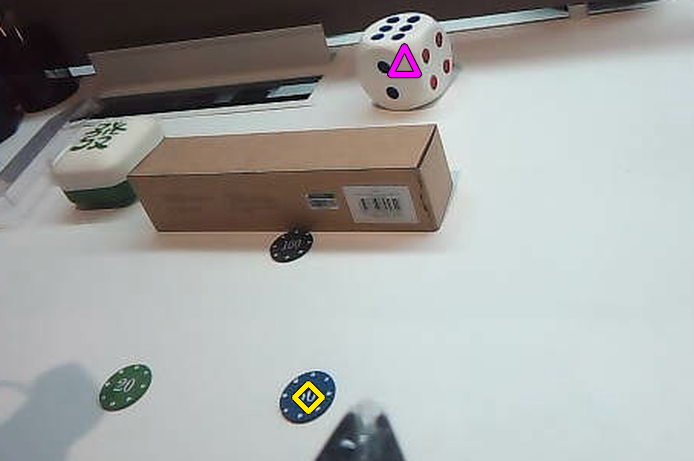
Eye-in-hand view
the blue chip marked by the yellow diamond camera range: 47.1 cm
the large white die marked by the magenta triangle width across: 10.7 cm
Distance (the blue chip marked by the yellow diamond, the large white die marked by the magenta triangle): 36.5 cm
